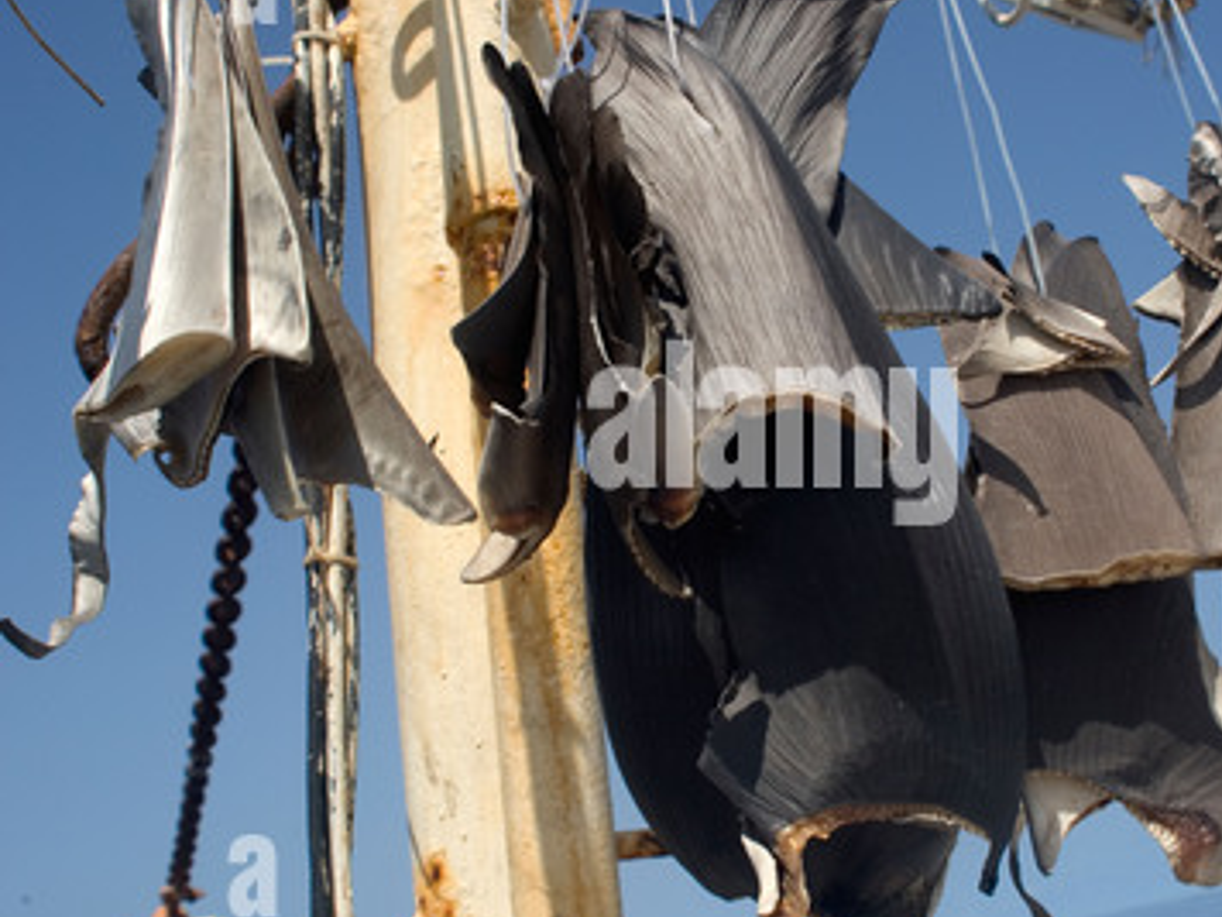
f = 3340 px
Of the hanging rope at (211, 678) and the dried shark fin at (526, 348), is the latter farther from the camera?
No
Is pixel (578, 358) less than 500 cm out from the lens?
Yes
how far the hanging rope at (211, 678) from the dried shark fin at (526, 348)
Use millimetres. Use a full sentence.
The straight-line distance between the hanging rope at (211, 678) and the dried shark fin at (526, 348) is 608 mm.
